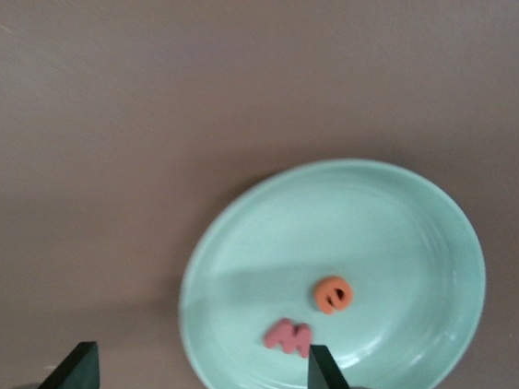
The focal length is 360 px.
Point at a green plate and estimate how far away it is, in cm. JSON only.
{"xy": [236, 277], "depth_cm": 24.1}
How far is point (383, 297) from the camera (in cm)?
25.5
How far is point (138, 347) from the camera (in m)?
0.260
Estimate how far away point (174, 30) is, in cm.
20.2
